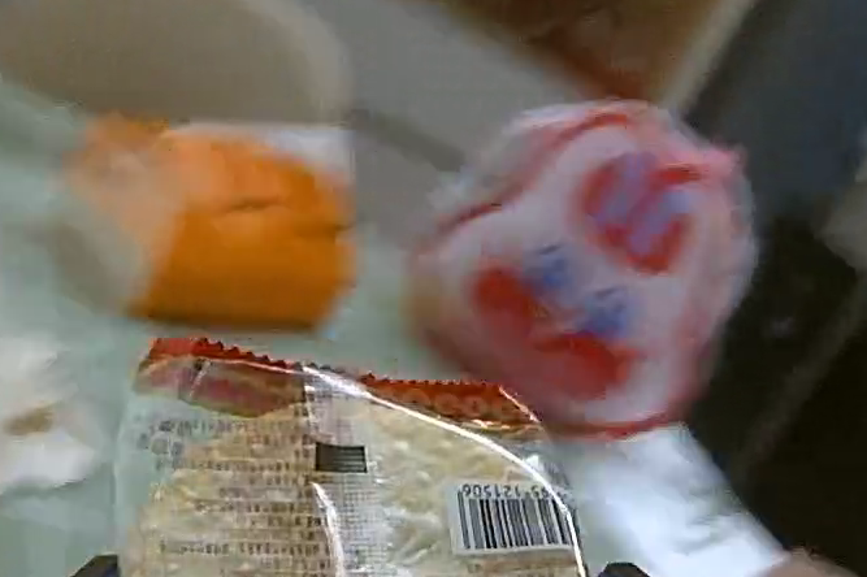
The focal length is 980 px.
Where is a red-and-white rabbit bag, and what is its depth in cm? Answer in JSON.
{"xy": [584, 268], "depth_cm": 61.0}
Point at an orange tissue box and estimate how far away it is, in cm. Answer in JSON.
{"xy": [178, 221], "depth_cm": 45.0}
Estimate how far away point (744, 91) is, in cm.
299.7
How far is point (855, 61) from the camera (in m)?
2.613
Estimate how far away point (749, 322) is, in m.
2.417
